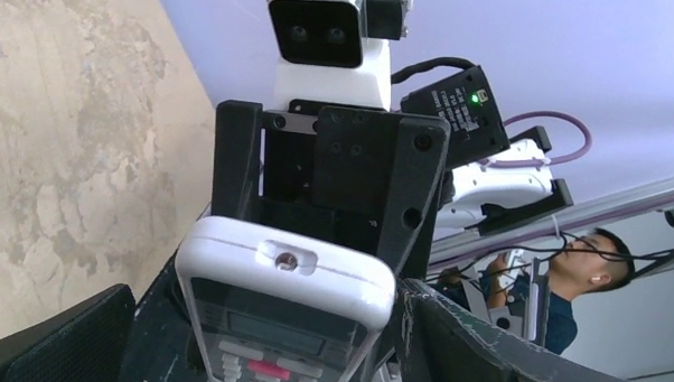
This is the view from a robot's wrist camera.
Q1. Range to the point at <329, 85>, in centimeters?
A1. 24.0 cm

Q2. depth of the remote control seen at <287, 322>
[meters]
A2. 0.122 m

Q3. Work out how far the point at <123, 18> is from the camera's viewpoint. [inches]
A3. 22.2 in

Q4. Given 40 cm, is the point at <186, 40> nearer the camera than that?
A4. no

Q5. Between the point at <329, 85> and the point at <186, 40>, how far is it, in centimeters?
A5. 57.6 cm

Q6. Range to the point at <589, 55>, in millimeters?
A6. 708 mm

